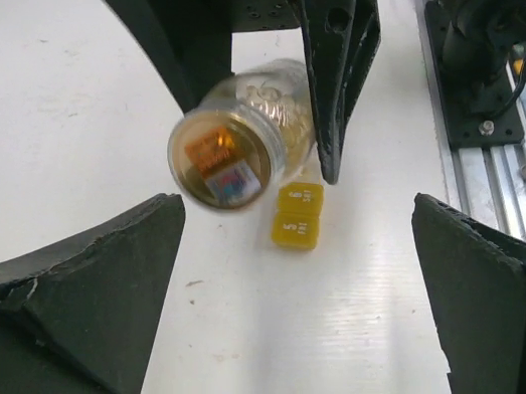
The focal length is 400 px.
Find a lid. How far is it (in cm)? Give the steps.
Position in the image: (219, 160)
Edge pixels: (201, 107), (242, 207)
Size in pixels = sqrt((242 - 201)^2 + (207 - 107)^2) = 108 px
Actual size ≈ 3.7 cm
Distance from the camera = focal length * actual size / size in pixels = 400 * 3.7 / 108 = 13.7 cm
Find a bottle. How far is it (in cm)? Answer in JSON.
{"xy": [246, 142], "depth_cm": 13.1}
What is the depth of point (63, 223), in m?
0.403
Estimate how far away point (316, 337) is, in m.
0.323
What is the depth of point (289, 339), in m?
0.325
